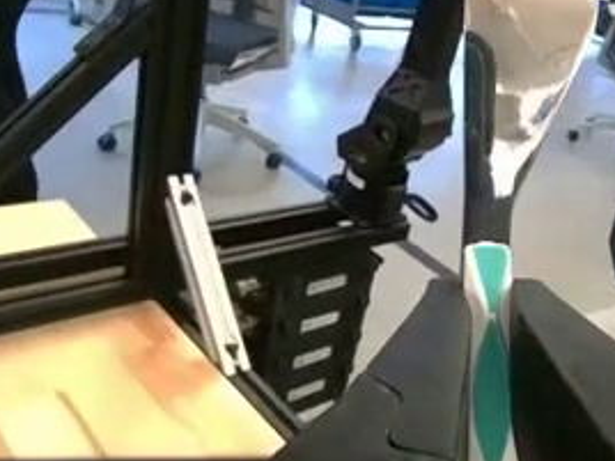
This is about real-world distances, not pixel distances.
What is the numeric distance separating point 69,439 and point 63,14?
13.672ft

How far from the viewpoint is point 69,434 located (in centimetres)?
48.9

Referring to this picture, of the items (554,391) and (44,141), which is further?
(44,141)

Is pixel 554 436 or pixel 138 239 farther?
pixel 138 239

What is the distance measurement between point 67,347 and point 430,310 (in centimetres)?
50.9

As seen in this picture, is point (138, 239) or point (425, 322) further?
point (138, 239)

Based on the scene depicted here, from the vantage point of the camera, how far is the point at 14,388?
0.52m

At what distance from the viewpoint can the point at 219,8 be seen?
10.401 feet

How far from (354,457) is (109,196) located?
2528 millimetres

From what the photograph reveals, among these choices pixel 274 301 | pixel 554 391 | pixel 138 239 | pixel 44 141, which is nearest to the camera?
pixel 554 391

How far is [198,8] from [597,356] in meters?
0.49

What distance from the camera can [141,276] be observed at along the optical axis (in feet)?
2.05

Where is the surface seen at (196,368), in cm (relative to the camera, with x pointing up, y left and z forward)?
(-9.8, 7.7, 56.0)

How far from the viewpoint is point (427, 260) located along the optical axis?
2.60 metres

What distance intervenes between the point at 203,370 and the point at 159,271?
0.10 metres

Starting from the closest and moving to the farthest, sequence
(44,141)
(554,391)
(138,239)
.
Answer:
(554,391), (44,141), (138,239)

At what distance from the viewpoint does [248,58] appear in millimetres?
3080

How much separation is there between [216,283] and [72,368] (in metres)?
0.11

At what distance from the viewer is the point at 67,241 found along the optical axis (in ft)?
2.12

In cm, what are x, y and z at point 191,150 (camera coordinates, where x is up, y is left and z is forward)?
(6.1, 8.5, 58.1)

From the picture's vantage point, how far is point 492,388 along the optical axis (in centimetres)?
9.2

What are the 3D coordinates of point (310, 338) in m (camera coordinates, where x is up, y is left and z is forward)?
(-0.106, -0.006, 0.755)

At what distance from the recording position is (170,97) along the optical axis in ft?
1.80
